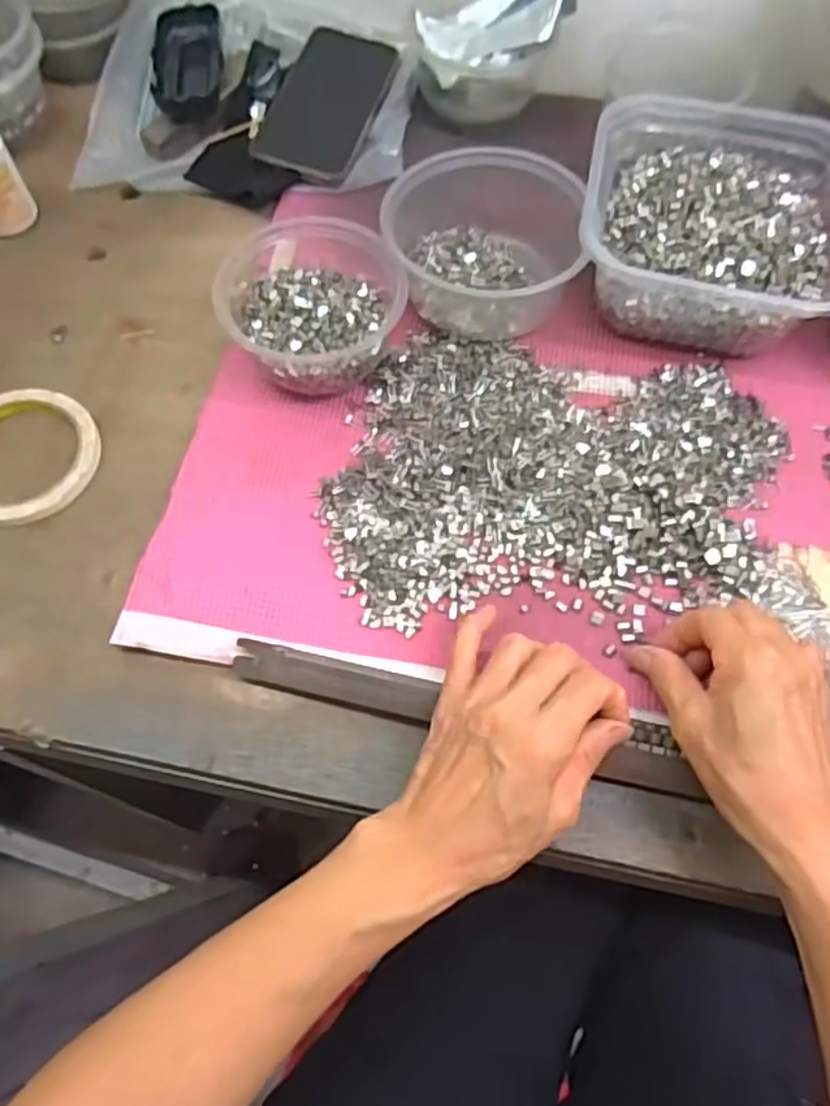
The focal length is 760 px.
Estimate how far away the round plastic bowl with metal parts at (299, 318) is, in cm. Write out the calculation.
Edge pixels: (212, 304), (407, 304)
True size across the line of sight ~ 12.5 cm
Apparent size = 407 - 212 = 195 px
Distance from the camera = focal length * true size / apparent size = 760 * 12.5 / 195 = 48.7 cm
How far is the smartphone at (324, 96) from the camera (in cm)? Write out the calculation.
Edge pixels: (360, 37), (293, 171)
True size across the line of sight ~ 12.2 cm
Apparent size = sqrt((360 - 293)**2 + (171 - 37)**2) = 150 px
Distance from the camera = focal length * true size / apparent size = 760 * 12.2 / 150 = 61.8 cm
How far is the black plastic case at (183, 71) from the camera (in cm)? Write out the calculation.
Edge pixels: (187, 4), (184, 124)
True size across the line of sight ~ 9.8 cm
Apparent size = sqrt((187 - 184)**2 + (124 - 4)**2) = 120 px
Distance from the camera = focal length * true size / apparent size = 760 * 9.8 / 120 = 62.1 cm
